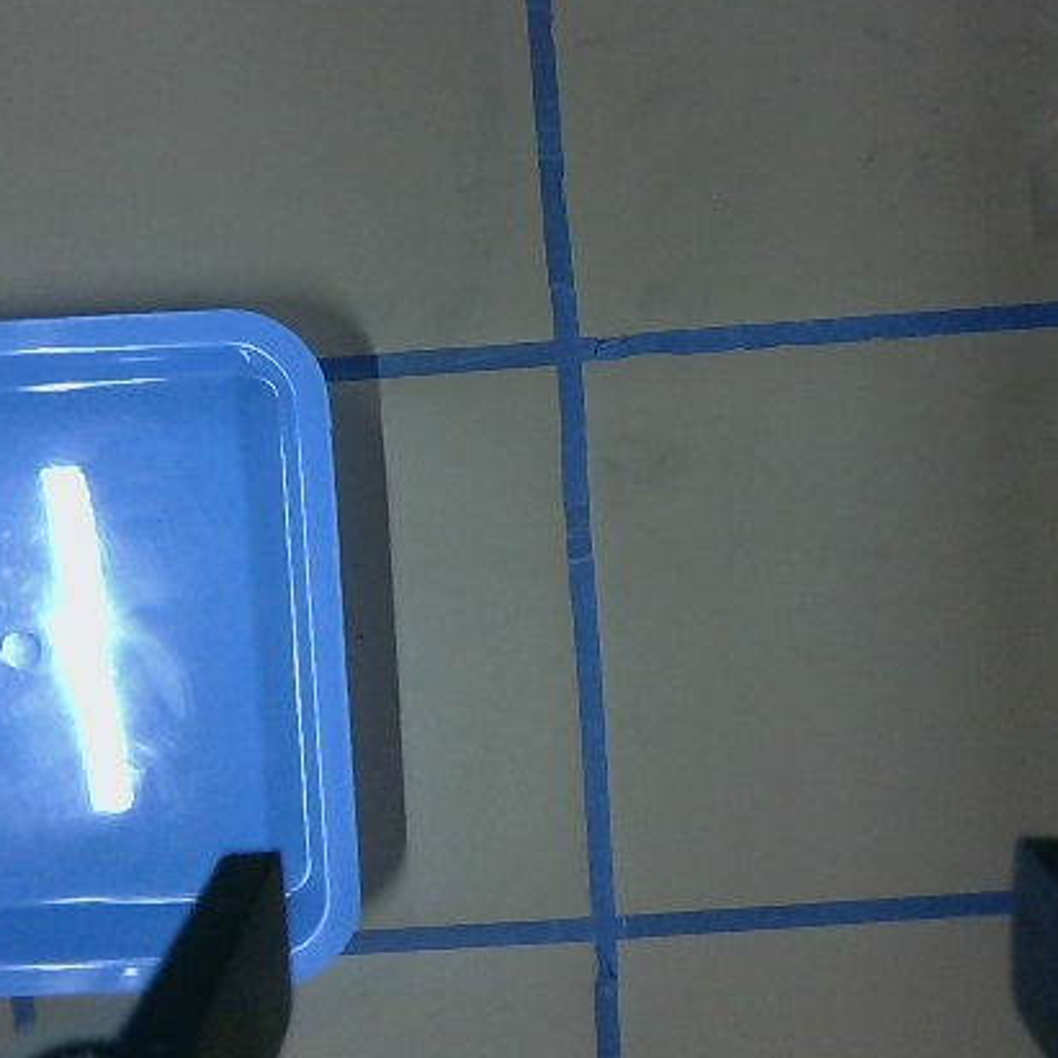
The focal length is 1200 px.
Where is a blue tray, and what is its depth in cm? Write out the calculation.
Position in the image: (37, 678)
Edge pixels: (14, 323), (43, 992)
Size in pixels = √((43 − 14)² + (992 − 323)²) = 670 px
Actual size ≈ 26.2 cm
Depth = focal length × actual size ÷ size in pixels = 1200 × 26.2 ÷ 670 = 46.9 cm
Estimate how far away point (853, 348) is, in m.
0.474
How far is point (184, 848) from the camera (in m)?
0.493
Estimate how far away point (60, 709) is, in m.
0.489
